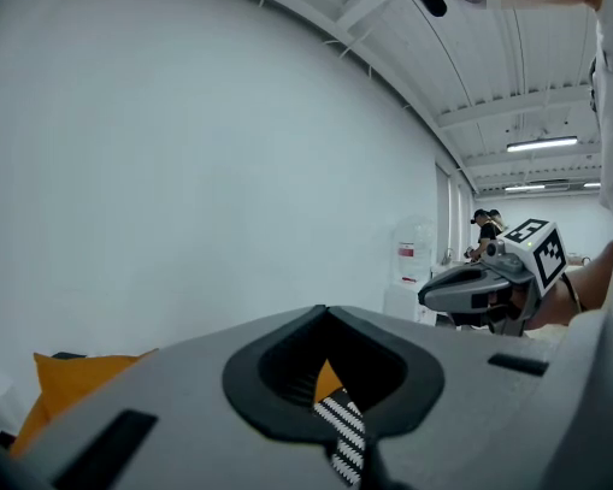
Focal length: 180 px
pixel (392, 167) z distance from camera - 145.4 cm
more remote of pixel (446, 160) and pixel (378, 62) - Pixel (446, 160)
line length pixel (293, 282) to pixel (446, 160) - 343.3 cm
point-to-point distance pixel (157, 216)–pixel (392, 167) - 171.5 cm
